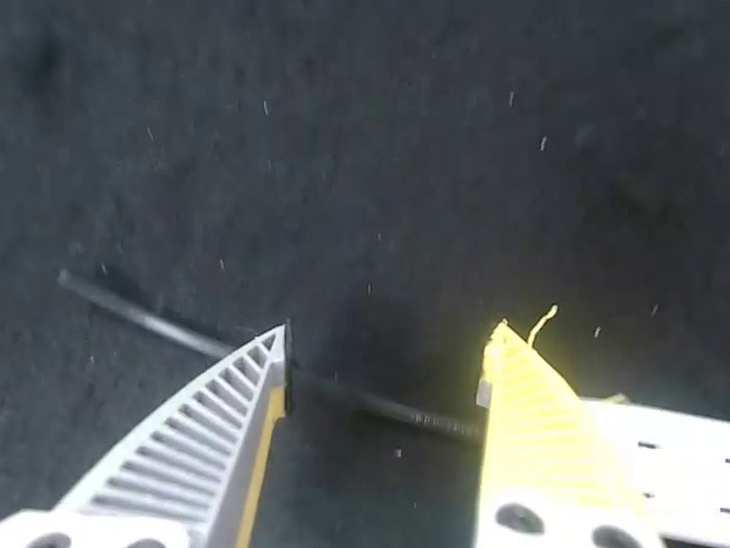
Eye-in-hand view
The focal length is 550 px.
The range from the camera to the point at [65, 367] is 6.0 inches.
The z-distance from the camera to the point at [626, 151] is 6.8 inches.
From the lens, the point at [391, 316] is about 6.3 inches away.
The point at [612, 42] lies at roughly 7.1 inches from the camera.
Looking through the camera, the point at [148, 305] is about 6.2 inches away.
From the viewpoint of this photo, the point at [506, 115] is 6.8 inches away.
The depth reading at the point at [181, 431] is 3.6 inches.
